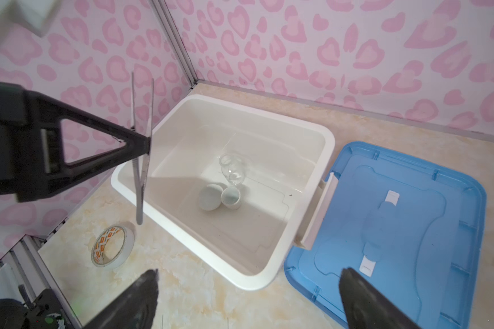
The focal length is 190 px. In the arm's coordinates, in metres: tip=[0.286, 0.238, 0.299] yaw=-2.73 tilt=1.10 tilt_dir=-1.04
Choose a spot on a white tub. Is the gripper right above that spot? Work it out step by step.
White tub: pixel (243, 240)
Going straight down, the gripper lands at: (286, 305)
Offset right in the picture ≈ -0.075 m
Offset up in the picture ≈ 0.107 m
Picture right, in the arm's axes = (cos(yaw), sin(yaw)) = (cos(-2.73), sin(-2.73)) = (-0.916, -0.400)
Picture up, in the arm's axes = (-sin(yaw), cos(yaw)) = (0.400, -0.916)
Move = offset right * picture right + offset up * picture up = -0.075 * (-0.916, -0.400) + 0.107 * (0.400, -0.916) = (0.112, -0.068) m
Goal = tip + move = (0.286, 0.238) + (0.112, -0.068) = (0.398, 0.170) m
Distance to move = sqrt(0.112^2 + (-0.068)^2) = 0.131 m
Lined up (within 0.02 m)? 0.131 >= 0.02, so no
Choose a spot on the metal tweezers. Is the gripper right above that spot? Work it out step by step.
Metal tweezers: pixel (139, 182)
Going straight down, the gripper lands at: (286, 305)
Offset right in the picture ≈ -0.118 m
Offset up in the picture ≈ 0.091 m
Picture right, in the arm's axes = (cos(yaw), sin(yaw)) = (cos(-2.73), sin(-2.73)) = (-0.916, -0.400)
Picture up, in the arm's axes = (-sin(yaw), cos(yaw)) = (0.400, -0.916)
Move = offset right * picture right + offset up * picture up = -0.118 * (-0.916, -0.400) + 0.091 * (0.400, -0.916) = (0.144, -0.036) m
Goal = tip + move = (0.286, 0.238) + (0.144, -0.036) = (0.430, 0.202) m
Distance to move = sqrt(0.144^2 + (-0.036)^2) = 0.148 m
Lined up (within 0.02 m)? 0.148 >= 0.02, so no
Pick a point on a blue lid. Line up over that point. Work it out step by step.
Blue lid: pixel (418, 236)
Going straight down, the gripper lands at: (286, 305)
Offset right in the picture ≈ 0.240 m
Offset up in the picture ≈ 0.087 m
Picture right, in the arm's axes = (cos(yaw), sin(yaw)) = (cos(-2.73), sin(-2.73)) = (-0.916, -0.400)
Picture up, in the arm's axes = (-sin(yaw), cos(yaw)) = (0.400, -0.916)
Move = offset right * picture right + offset up * picture up = 0.240 * (-0.916, -0.400) + 0.087 * (0.400, -0.916) = (-0.185, -0.176) m
Goal = tip + move = (0.286, 0.238) + (-0.185, -0.176) = (0.101, 0.062) m
Distance to move = sqrt((-0.185)^2 + (-0.176)^2) = 0.255 m
Lined up before moving (within 0.02 m)? 0.255 >= 0.02, so no
